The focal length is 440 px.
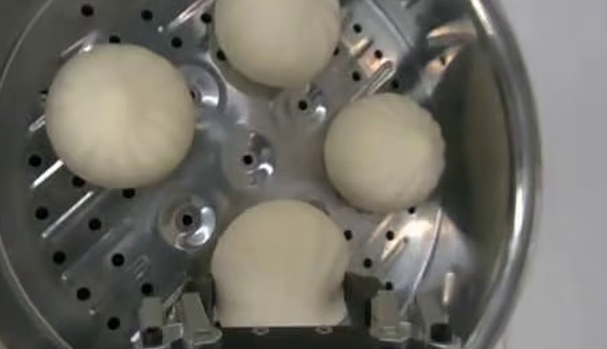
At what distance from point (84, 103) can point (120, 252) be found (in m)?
0.085

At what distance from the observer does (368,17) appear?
0.299 metres

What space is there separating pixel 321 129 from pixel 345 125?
0.103 ft

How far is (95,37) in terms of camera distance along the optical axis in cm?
24.0

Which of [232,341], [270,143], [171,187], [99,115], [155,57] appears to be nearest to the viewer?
[232,341]

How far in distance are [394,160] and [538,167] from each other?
80mm

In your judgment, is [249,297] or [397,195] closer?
[249,297]

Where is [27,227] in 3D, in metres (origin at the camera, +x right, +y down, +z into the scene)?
(-0.143, 0.027, 0.213)

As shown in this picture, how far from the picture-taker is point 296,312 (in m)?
0.224

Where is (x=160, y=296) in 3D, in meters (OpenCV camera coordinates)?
(-0.080, 0.068, 0.235)

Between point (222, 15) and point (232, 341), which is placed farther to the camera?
point (222, 15)

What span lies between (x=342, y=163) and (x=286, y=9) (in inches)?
3.41

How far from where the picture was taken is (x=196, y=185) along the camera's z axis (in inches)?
9.90

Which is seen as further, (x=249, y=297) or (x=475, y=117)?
(x=475, y=117)

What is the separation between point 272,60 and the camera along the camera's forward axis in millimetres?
234

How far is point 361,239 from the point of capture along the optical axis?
28.4cm

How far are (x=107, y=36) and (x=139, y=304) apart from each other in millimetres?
151

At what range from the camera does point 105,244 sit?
228 mm

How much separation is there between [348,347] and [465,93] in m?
0.186

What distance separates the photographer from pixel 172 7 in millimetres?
259

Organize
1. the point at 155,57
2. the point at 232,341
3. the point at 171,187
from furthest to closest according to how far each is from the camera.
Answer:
the point at 171,187, the point at 155,57, the point at 232,341

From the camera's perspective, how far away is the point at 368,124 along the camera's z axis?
0.246 metres

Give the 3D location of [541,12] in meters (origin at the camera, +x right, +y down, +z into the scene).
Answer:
(0.262, -0.179, 0.515)
